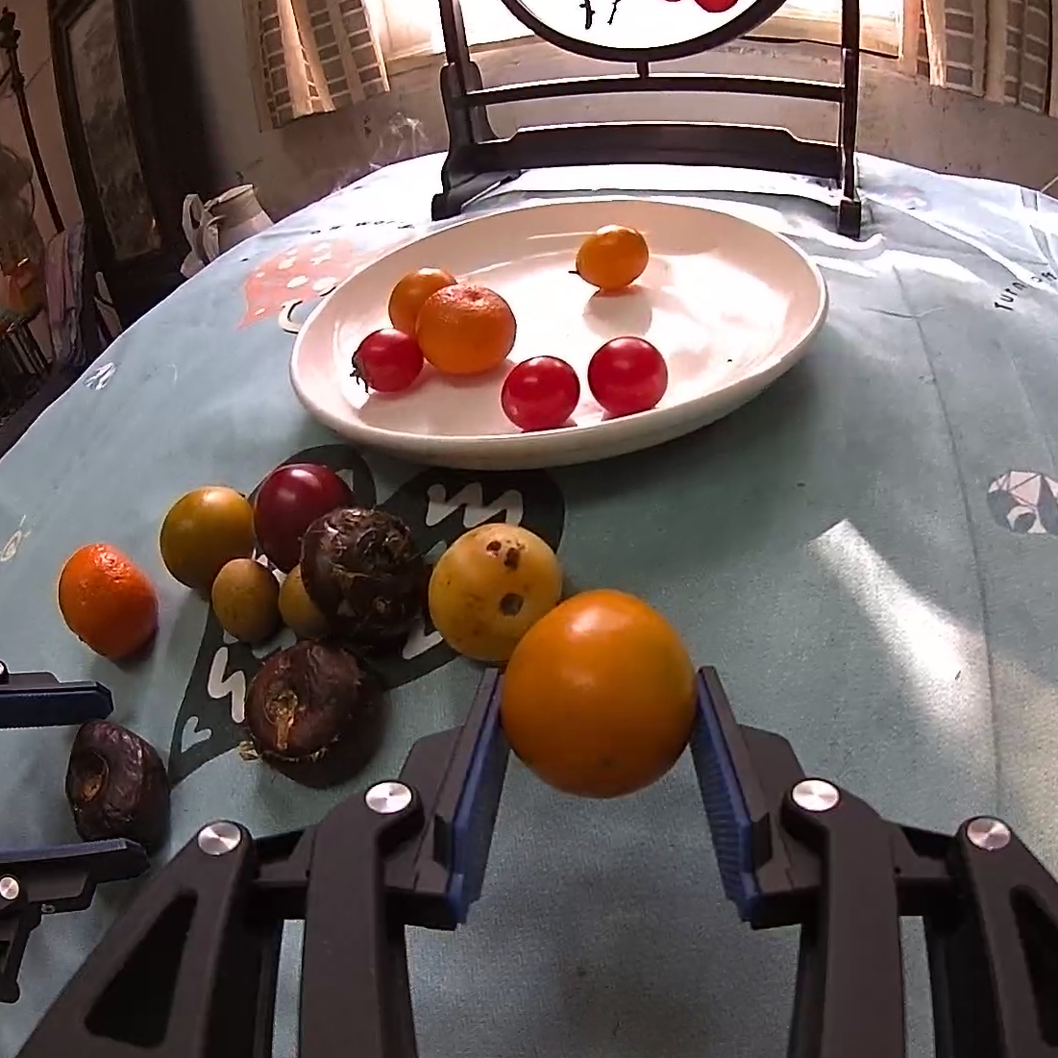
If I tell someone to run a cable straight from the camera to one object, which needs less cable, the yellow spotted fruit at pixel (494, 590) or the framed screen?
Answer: the yellow spotted fruit
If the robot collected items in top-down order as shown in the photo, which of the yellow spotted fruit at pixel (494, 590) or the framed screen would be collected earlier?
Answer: the framed screen
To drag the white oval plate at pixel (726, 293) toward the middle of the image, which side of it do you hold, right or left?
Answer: left
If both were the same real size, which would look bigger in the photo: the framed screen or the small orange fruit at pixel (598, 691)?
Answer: the small orange fruit
